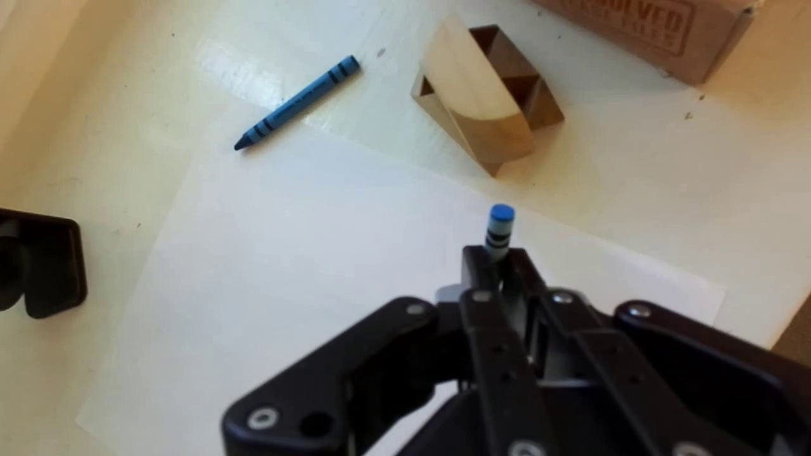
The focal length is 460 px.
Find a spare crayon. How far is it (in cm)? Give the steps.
Position in the image: (298, 104)
Endpoints: (235, 149), (356, 60)
Size in pixels = sqrt((356 - 235)^2 + (149 - 60)^2) = 150 px
Real size: about 8.6 cm
Depth = focal length * real size / size in pixels = 460 * 8.6 / 150 = 26.4 cm
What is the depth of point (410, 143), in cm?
23.7
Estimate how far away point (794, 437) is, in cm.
8.8
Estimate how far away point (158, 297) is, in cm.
27.4
